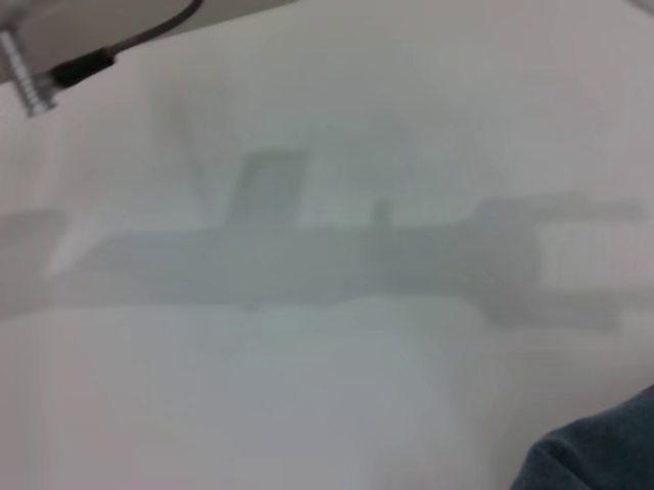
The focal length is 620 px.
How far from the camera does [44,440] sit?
259 millimetres

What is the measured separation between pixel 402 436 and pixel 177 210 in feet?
0.597

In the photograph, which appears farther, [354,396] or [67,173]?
[67,173]

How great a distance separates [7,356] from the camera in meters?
0.292

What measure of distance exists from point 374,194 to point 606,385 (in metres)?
0.145

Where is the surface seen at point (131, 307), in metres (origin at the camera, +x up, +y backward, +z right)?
(-0.030, -0.301, -0.098)

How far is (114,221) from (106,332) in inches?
3.04

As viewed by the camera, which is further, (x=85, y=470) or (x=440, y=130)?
(x=440, y=130)

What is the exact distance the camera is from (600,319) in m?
0.254

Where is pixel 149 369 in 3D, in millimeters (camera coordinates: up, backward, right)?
(-54, -275, -82)

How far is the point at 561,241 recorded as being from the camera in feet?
0.934

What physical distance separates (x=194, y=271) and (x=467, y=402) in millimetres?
149

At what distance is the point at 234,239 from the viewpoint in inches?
12.59

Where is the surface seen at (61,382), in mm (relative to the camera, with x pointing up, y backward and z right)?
(-61, -278, -121)

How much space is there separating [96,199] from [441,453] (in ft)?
0.803

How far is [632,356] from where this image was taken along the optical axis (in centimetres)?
24.0

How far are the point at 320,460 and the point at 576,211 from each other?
167 millimetres

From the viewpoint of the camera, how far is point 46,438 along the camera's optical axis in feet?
0.851

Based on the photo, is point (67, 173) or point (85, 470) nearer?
point (85, 470)

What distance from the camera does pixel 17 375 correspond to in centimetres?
28.4

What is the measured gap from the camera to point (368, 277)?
0.288 m
